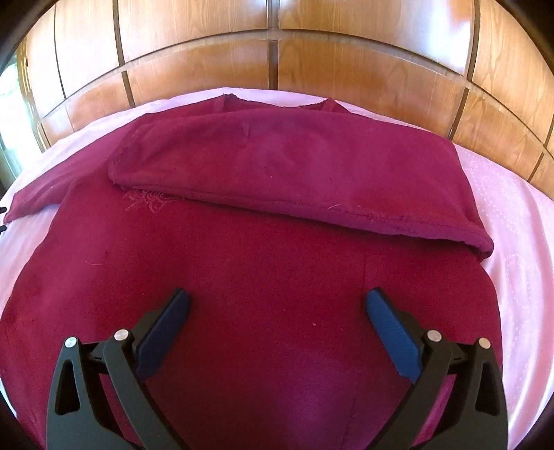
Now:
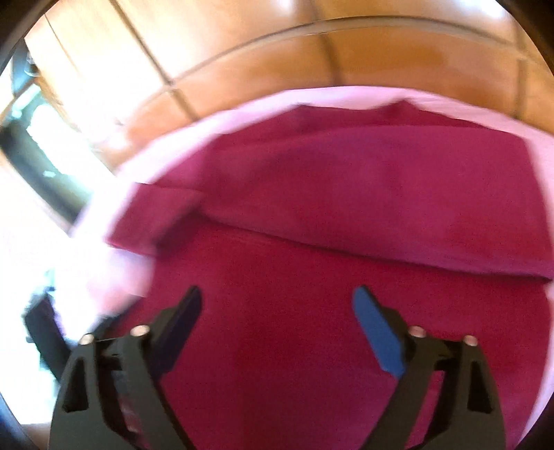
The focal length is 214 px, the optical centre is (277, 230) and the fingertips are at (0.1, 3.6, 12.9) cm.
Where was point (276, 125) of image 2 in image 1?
[202, 106]
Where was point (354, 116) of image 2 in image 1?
[278, 108]
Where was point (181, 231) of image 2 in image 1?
[84, 194]
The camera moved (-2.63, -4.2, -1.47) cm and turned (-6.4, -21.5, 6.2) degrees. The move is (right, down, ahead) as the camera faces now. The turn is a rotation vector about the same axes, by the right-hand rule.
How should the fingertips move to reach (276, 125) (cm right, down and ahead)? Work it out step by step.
Match in image 1: (202, 106)
Lens distortion: too large to triangulate
Depth by eye ≈ 24.4 cm
Right of the camera ≈ 0.0 cm
Down from the camera ≈ -13.1 cm
Offset = (right, down, depth) − fingertips = (0.0, -13.1, 24.4) − (0.1, 3.6, 12.9) = (-0.1, -16.7, 11.5) cm
If I closed now, would that point be between the fingertips? no
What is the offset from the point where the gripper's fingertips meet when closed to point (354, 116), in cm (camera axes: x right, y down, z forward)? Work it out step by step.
Match in image 1: (278, 108)
Lens distortion: large, but it mostly cancels out here
Without the rotation = (278, 108) rotated by (6.4, 21.5, -6.2) degrees = (349, 60)
Parallax in y = 60 − 116 = -56 px
Pixels from centre = 60 − 230 = -170 px
Depth = (focal length × move down − pixels from centre × move ahead) / parallax = (214 × (-4.2) − (-170) × (-1.47)) / (-56) = (-898.8 − 249.9) / (-56) = -1148.7 / (-56) = 20.5 cm
Right of the camera ≈ 8.7 cm
Down from the camera ≈ -12.9 cm
Offset = (right, down, depth) − fingertips = (8.7, -12.9, 20.5) − (0.1, 3.6, 12.9) = (8.6, -16.5, 7.6) cm
If I closed now, would that point be between the fingertips? no
